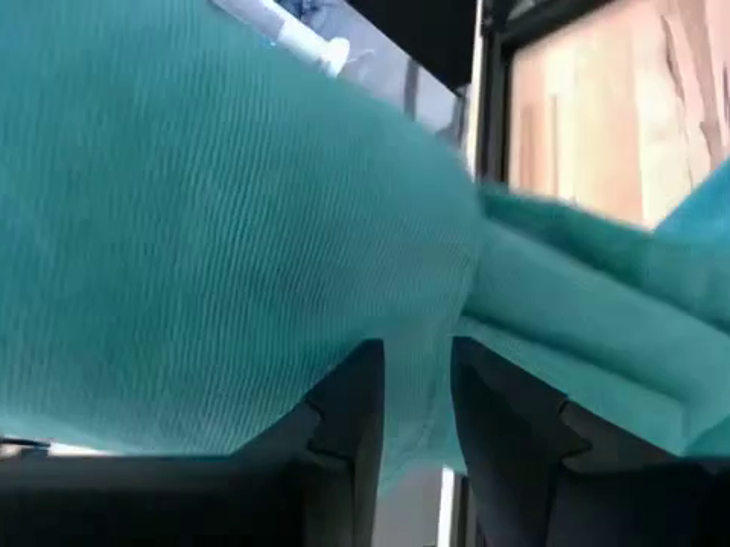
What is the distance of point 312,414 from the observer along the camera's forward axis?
0.069 m

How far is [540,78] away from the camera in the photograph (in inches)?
16.14

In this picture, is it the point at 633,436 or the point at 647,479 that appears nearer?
the point at 647,479

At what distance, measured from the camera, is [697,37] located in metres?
0.317

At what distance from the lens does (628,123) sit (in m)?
0.335

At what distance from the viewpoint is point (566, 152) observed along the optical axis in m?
0.366

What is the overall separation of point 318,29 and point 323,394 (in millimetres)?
3662

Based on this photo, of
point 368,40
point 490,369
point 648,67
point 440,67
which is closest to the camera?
point 490,369

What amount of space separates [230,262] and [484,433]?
58 millimetres

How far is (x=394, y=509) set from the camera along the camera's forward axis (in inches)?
14.42

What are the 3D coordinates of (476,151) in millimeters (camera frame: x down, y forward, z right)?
(-103, 414, 94)

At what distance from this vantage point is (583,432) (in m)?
0.064

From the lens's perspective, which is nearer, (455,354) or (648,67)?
(455,354)

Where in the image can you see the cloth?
(116,228)

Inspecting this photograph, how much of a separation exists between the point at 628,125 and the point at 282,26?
291.7 cm

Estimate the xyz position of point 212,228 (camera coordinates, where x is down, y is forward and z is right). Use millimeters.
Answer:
(-9, 97, -30)

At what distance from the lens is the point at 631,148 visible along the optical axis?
1.072ft

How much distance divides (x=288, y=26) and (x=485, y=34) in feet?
9.157

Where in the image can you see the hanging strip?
[418, 328]
